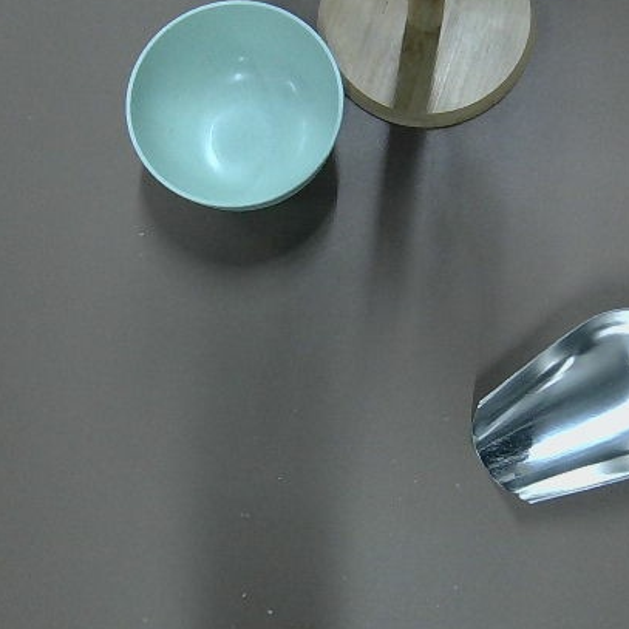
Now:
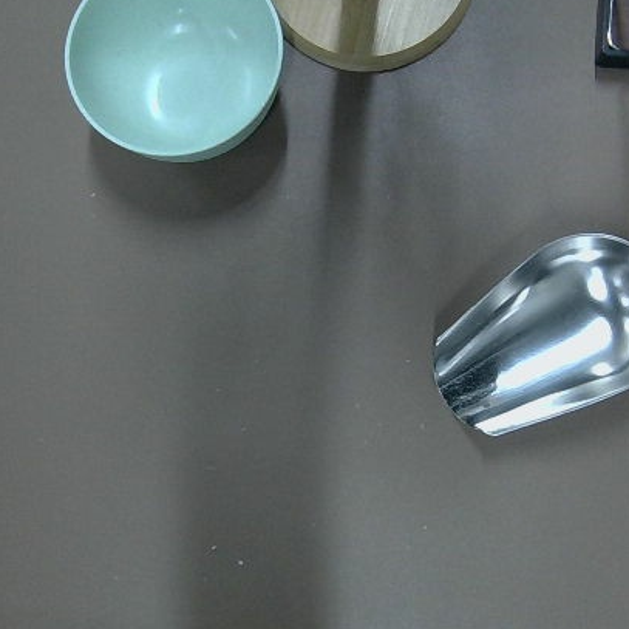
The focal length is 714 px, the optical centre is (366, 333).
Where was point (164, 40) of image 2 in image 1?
[223, 86]
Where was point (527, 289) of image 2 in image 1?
[571, 359]
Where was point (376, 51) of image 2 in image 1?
[431, 109]
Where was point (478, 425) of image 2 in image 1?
[515, 491]
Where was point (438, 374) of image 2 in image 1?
[477, 438]
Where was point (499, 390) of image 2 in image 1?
[538, 456]
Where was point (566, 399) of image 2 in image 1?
[604, 470]
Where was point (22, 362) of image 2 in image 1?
[62, 397]
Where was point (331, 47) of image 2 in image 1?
[386, 101]
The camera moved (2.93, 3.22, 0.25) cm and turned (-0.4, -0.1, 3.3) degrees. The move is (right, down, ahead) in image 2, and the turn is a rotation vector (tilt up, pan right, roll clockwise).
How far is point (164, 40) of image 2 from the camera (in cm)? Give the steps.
Match in image 1: (223, 86)
Lens distortion: small
With the camera's turn undone = (223, 86) rotated by (0.4, 0.1, -3.3) degrees = (210, 89)
Parallax in y = 89 - 40 = 49 px
Pixels from centre = 89 - 333 = -244 px
Depth = (focal length * move down - pixels from centre * move ahead) / parallax = (714 * 3.22 - (-244) * 0.25) / 49 = (2299.08 - (-61)) / 49 = 2360.08 / 49 = 48.2 cm
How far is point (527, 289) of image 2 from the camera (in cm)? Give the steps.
Match in image 1: (571, 359)
Lens distortion: small
With the camera's turn undone = (571, 359) rotated by (0.4, 0.1, -3.3) degrees = (573, 342)
Parallax in y = 342 - 289 = 53 px
Pixels from centre = 342 - 333 = 9 px
Depth = (focal length * move down - pixels from centre * move ahead) / parallax = (714 * 3.22 - 9 * 0.25) / 53 = (2299.08 - 2.25) / 53 = 2296.83 / 53 = 43.3 cm
